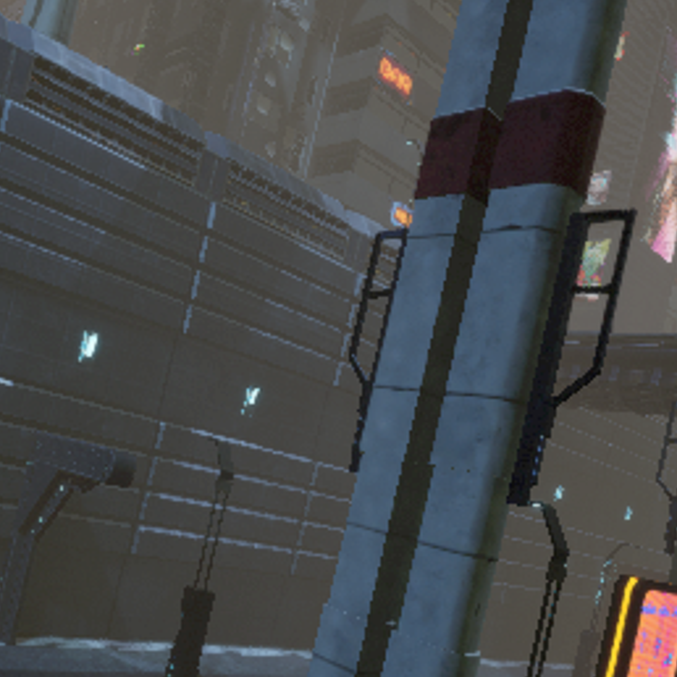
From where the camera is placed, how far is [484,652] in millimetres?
33241

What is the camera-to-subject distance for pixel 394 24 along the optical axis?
42.5 metres

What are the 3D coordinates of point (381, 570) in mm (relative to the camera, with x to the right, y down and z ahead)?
(510, 2937, 10385)

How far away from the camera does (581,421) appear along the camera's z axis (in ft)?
122

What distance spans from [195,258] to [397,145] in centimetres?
2250

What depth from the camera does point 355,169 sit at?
41.1 m

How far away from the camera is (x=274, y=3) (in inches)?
1501

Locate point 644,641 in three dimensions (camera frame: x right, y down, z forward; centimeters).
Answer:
(1533, 1563, 4354)

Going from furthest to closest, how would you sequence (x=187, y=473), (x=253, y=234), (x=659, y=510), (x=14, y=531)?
(x=659, y=510)
(x=253, y=234)
(x=187, y=473)
(x=14, y=531)

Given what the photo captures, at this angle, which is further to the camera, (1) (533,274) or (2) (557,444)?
(2) (557,444)

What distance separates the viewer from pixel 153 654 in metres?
20.3

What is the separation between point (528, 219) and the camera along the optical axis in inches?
409

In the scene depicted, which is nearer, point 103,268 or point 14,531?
point 14,531

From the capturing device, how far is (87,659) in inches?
716

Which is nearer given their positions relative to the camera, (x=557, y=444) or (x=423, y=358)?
(x=423, y=358)

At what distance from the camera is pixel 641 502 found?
42.2 meters

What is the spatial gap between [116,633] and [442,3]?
3580 cm

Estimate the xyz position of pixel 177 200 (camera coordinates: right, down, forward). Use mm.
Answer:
(-4233, -3428, 21765)

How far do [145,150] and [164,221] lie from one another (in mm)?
1908

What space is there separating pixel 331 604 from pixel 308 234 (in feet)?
54.7

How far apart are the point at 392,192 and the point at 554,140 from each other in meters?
32.9

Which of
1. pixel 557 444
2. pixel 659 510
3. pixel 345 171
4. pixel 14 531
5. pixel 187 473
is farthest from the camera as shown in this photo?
pixel 659 510

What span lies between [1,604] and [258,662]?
7.69 metres
